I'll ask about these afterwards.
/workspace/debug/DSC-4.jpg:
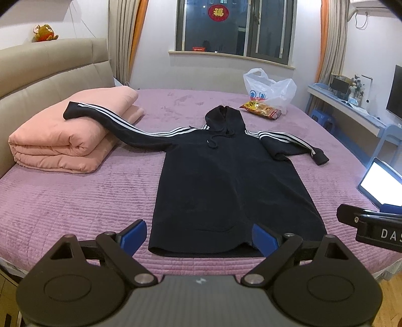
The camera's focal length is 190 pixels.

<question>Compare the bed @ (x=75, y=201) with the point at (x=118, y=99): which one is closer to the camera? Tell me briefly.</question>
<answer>Looks like the bed @ (x=75, y=201).</answer>
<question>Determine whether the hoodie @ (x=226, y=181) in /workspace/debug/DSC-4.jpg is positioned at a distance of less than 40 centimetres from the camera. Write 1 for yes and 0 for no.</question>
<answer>0</answer>
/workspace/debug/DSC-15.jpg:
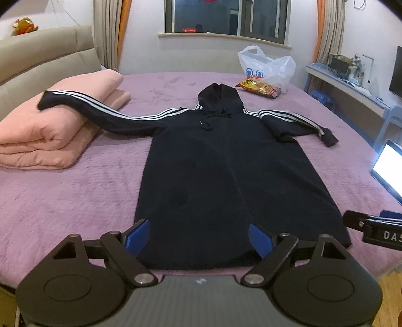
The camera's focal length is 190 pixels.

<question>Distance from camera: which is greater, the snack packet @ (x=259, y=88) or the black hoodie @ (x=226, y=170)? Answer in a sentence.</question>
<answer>The snack packet is further.</answer>
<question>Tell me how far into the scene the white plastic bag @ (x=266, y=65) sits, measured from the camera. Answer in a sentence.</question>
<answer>The depth is 116 centimetres.</answer>
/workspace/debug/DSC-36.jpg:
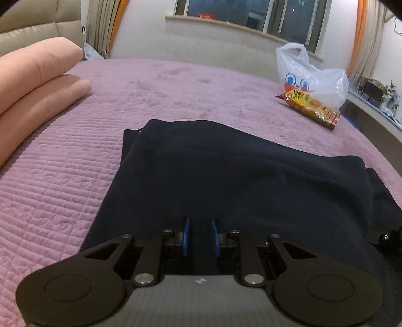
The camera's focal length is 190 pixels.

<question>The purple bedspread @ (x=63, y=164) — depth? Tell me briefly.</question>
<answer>Around 22 centimetres.</answer>
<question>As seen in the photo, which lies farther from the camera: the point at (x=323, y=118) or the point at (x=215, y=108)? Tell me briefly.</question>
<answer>Farther: the point at (x=323, y=118)</answer>
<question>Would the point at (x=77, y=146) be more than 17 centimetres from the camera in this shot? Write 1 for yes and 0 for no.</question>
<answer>1</answer>
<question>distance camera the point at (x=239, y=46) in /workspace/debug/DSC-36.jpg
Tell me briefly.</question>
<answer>Around 143 centimetres.</answer>
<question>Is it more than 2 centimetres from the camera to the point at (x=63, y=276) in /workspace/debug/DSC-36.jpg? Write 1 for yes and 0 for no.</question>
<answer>1</answer>
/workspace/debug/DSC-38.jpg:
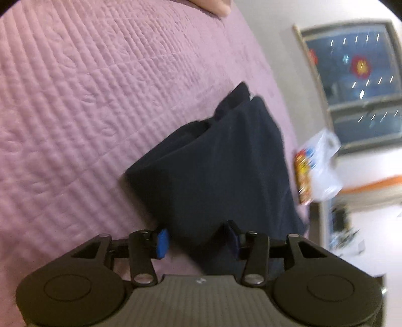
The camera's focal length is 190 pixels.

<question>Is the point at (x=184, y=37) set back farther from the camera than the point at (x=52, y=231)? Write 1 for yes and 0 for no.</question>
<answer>1</answer>
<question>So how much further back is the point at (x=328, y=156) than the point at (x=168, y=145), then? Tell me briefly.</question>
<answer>Something like 88 centimetres.</answer>
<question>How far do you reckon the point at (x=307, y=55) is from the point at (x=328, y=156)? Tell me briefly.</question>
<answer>Around 108 centimetres, point to point.</answer>
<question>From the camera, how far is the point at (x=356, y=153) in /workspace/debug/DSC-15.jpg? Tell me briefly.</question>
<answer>Somewhere near 61 centimetres.</answer>
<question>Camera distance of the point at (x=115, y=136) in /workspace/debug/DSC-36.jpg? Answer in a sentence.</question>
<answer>I'd say 29 centimetres.</answer>
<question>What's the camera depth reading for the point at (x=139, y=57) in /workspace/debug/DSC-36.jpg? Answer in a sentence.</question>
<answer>I'd estimate 140 centimetres.</answer>
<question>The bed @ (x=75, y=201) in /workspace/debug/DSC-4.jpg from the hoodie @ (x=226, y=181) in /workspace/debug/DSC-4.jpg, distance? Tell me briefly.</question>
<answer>Approximately 49 centimetres.</answer>
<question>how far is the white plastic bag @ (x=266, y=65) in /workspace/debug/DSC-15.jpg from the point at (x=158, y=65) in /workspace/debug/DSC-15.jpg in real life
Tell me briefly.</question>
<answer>Approximately 132 centimetres.</answer>
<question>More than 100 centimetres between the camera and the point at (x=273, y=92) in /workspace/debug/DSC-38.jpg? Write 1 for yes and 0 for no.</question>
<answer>0</answer>
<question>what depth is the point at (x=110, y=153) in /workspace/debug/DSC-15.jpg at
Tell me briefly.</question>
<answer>Maybe 53 centimetres.</answer>
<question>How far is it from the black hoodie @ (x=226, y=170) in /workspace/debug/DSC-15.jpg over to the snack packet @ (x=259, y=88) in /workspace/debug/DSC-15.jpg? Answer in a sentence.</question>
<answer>They're about 77 centimetres apart.</answer>
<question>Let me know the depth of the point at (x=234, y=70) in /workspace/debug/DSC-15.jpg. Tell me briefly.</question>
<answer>About 201 centimetres.</answer>
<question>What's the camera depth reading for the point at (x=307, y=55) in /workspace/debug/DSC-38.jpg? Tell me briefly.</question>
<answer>131 centimetres, roughly.</answer>
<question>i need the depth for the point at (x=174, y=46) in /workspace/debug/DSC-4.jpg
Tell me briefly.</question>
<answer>Roughly 186 centimetres from the viewpoint.</answer>
